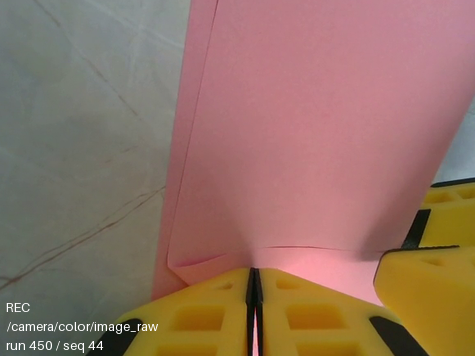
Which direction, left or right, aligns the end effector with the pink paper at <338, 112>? right
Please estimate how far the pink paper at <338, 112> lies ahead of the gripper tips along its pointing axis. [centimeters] 2.2 centimeters
